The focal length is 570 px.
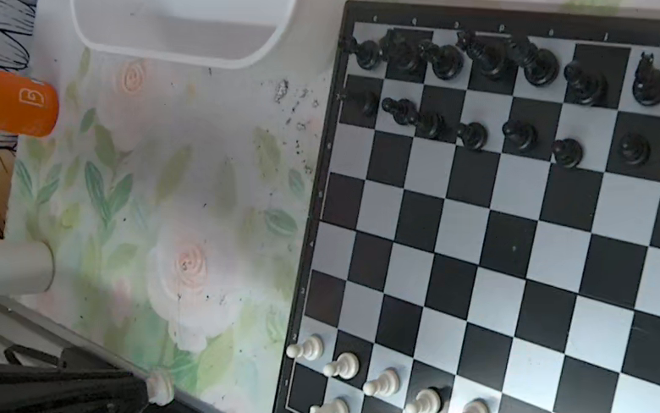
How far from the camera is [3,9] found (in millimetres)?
761

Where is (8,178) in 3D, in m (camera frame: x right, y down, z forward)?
(-0.350, -0.026, 0.790)

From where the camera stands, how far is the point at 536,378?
29.8 centimetres

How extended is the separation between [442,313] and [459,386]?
43mm

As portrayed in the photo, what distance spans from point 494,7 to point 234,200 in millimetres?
253

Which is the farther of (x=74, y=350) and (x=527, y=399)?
(x=74, y=350)

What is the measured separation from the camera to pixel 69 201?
25.67 inches

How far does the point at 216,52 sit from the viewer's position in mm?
519

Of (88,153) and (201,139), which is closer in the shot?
(201,139)

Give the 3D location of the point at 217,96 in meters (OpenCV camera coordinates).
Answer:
(-0.083, -0.082, 0.520)

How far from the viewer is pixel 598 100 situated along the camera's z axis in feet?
0.946

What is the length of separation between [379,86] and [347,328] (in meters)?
0.153

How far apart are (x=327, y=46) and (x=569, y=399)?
274 millimetres

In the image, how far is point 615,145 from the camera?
28.0cm

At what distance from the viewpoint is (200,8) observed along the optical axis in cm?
53.7

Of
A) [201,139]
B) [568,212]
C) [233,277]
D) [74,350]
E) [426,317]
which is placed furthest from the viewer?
[74,350]

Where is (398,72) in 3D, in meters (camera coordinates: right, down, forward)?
(0.048, -0.081, 0.380)

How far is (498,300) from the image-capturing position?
318mm

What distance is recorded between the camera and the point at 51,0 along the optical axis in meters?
0.700

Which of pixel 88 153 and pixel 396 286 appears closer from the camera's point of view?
pixel 396 286

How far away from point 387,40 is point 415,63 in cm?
2.7

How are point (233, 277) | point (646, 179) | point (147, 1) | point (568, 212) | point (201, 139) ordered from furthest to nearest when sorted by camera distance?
point (147, 1) > point (201, 139) > point (233, 277) > point (568, 212) > point (646, 179)

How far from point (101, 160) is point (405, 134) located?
0.355 meters
